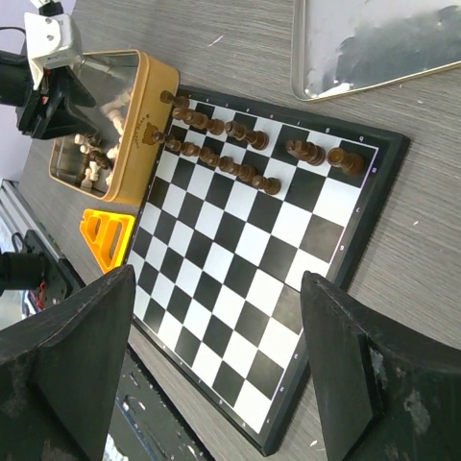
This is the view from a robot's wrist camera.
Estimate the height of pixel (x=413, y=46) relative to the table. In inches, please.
~0.0 inches.

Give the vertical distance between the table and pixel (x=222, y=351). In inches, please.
~0.6 inches.

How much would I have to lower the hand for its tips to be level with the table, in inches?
~8.1 inches.

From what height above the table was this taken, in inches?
~12.4 inches.

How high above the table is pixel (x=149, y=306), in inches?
~0.6 inches.

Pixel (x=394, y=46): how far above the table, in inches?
~0.0 inches.

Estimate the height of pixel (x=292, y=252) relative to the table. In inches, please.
~0.6 inches.

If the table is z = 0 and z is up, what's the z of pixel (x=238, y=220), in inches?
~0.7 inches.

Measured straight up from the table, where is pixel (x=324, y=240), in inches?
~0.6 inches.

